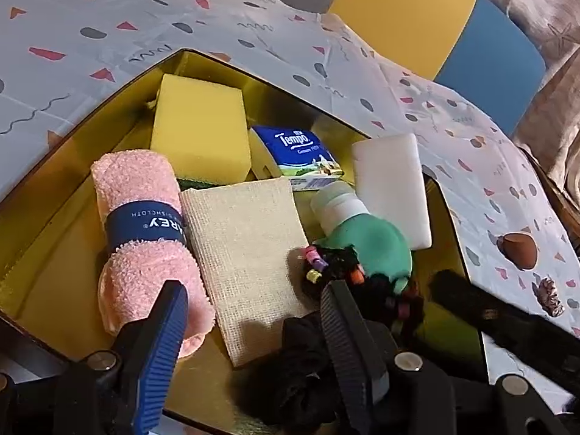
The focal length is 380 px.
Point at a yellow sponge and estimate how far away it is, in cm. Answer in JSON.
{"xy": [199, 120], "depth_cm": 26.9}
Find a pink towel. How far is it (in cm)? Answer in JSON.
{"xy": [138, 268], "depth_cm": 16.0}
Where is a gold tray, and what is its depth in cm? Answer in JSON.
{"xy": [30, 265], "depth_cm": 16.6}
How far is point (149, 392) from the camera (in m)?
0.074
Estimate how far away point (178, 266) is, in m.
0.169
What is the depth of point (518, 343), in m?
0.106
